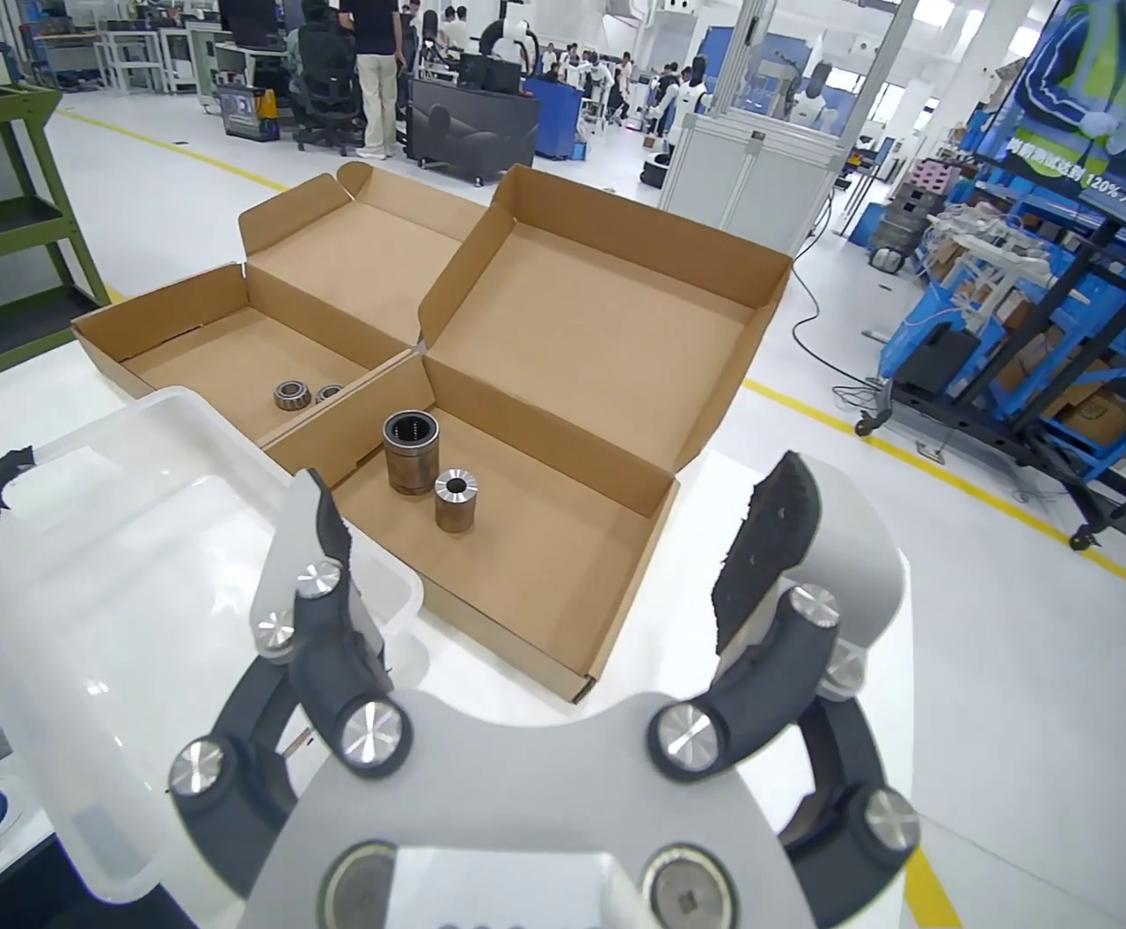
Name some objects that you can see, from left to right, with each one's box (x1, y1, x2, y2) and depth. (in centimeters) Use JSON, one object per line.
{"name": "open cardboard box", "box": [73, 163, 484, 444], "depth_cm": 54.8}
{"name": "computer monitor", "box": [220, 0, 279, 48], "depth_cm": 290.5}
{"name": "open cardboard box", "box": [265, 167, 791, 700], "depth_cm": 45.4}
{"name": "metal bearing", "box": [274, 380, 312, 412], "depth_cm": 46.5}
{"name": "black office chair", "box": [291, 26, 361, 157], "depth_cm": 311.9}
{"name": "metal cylinder", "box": [383, 411, 440, 495], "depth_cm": 40.9}
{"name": "black office chair", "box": [420, 10, 445, 63], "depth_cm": 306.2}
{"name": "metal cylinder", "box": [435, 469, 478, 534], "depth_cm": 38.8}
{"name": "computer monitor", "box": [458, 54, 522, 94], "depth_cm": 300.8}

